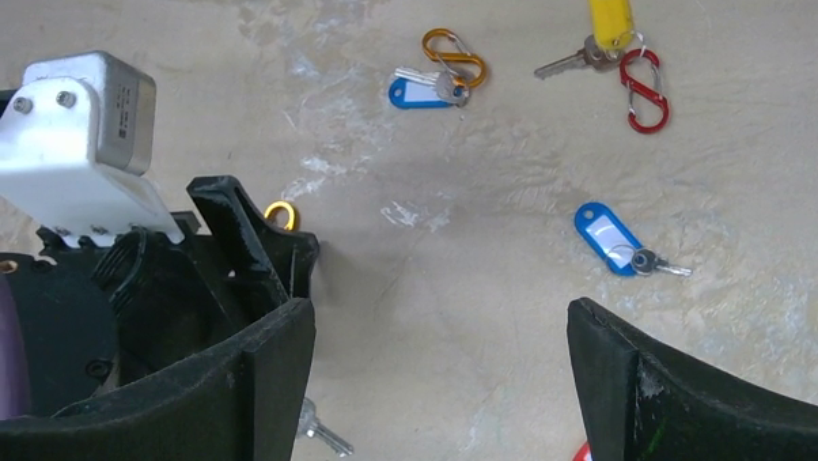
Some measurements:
**Hit the yellow-tagged key at (x=609, y=12) sideways toward the nearest side edge of the frame. Which way is that, left or right?**
Right

**If y grows downward from the top of the photo, does the yellow-tagged key at (x=609, y=12) have a smaller y than the red S-clip at (x=643, y=90)?**
Yes

**With pixel x growing to the right, is the gripper's x-coordinate larger or smaller than the red S-clip at (x=643, y=90)'s in the camera image?**
Smaller

**Which direction in the picture, right or left, would the yellow-tagged key at (x=609, y=12) travel if it were pushed directly away from the gripper?**
Right

**Hit the red S-clip at (x=643, y=90) sideways toward the farthest side edge of the frame. Which way is that, right or left?**
Left

